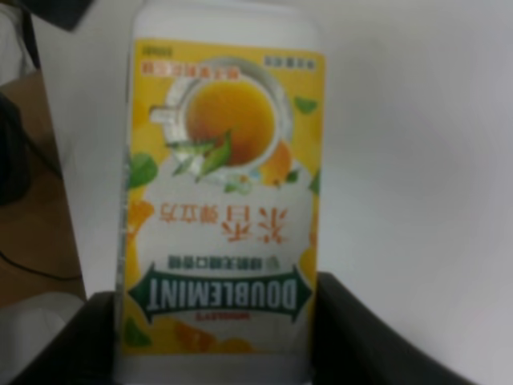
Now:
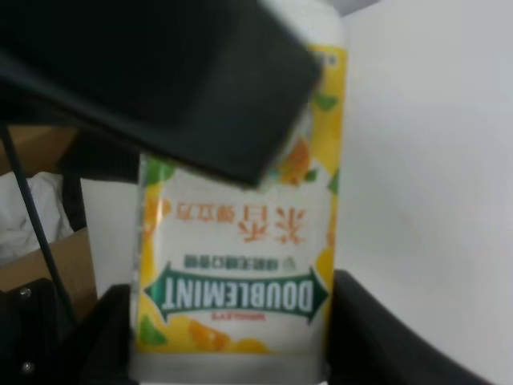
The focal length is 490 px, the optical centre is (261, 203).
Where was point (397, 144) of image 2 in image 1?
out of view
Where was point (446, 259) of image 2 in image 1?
[427, 74]
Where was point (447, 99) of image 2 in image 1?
out of view
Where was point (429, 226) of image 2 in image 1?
[415, 39]
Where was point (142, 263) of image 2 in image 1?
moved
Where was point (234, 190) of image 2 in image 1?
moved
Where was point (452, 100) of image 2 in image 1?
out of view
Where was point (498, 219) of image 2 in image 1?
[489, 34]
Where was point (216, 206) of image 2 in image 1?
moved
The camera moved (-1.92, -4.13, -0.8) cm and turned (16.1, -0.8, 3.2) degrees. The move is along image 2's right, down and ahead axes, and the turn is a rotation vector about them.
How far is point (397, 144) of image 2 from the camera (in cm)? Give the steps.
In image 1: out of view, so can't triangulate
Estimated depth: about 45.0 cm
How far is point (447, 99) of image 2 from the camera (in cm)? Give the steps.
In image 1: out of view, so can't triangulate
Estimated depth: about 43.4 cm
